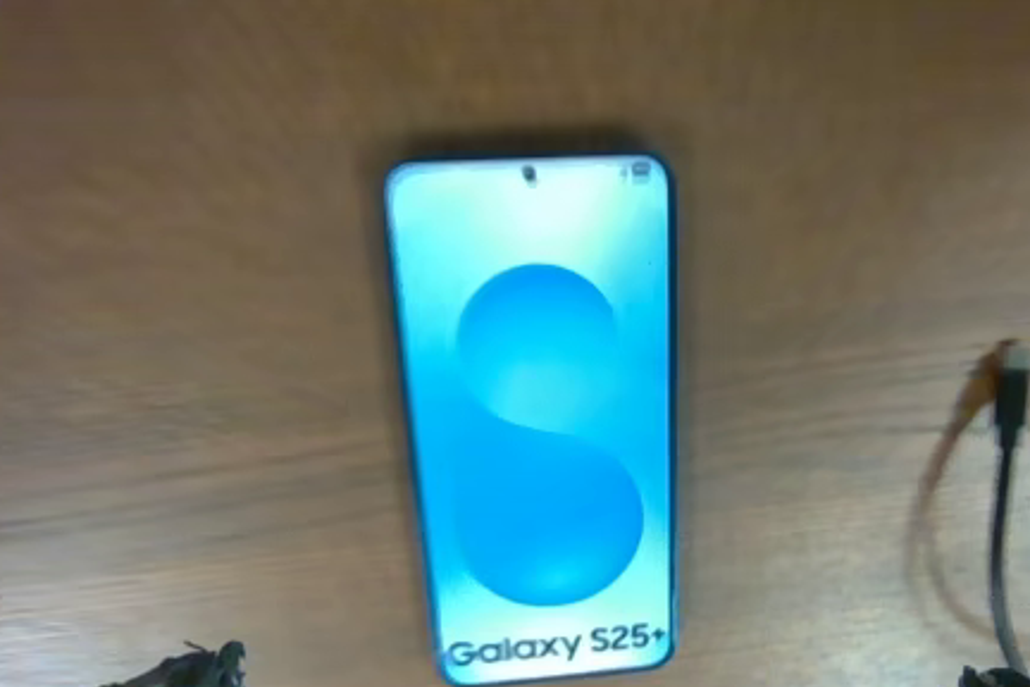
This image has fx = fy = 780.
Q: What's the range from the camera to the phone, in inches?
A: It's roughly 7.9 in from the lens.
Q: What width must the gripper clear to close on the phone, in inches?
A: I'd estimate 2.9 in.
Q: Figure out the length of the phone. (in inches)
A: It's 6.0 in long.
